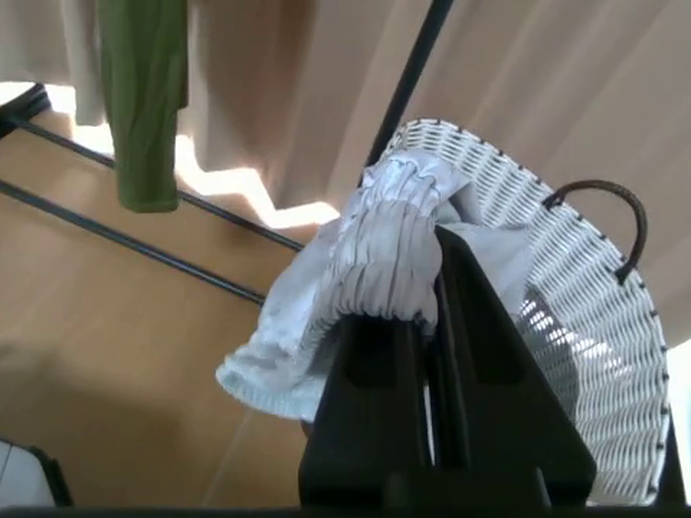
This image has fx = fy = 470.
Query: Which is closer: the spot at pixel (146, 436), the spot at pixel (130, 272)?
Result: The spot at pixel (146, 436).
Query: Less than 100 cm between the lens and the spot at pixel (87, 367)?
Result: Yes.
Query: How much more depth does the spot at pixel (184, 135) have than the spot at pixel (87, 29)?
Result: 15.0 cm.
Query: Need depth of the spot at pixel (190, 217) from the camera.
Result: 96.0 cm.
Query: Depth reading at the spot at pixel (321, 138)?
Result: 99.2 cm.
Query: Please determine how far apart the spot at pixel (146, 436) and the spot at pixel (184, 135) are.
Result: 63.7 cm.
